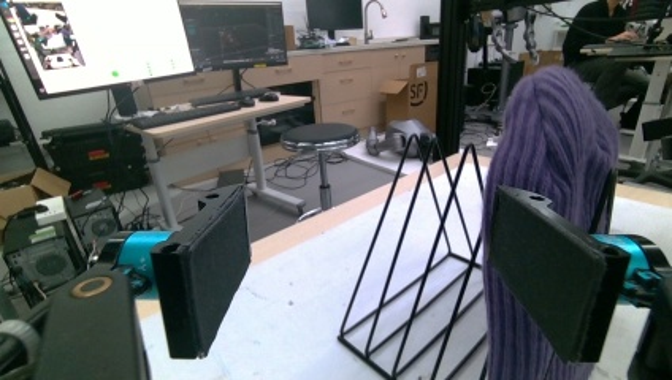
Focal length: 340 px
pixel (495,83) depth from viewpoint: 3.6 m
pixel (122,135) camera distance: 2.3 m
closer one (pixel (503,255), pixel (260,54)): pixel (503,255)
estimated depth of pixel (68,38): 1.3 m
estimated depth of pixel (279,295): 0.4 m
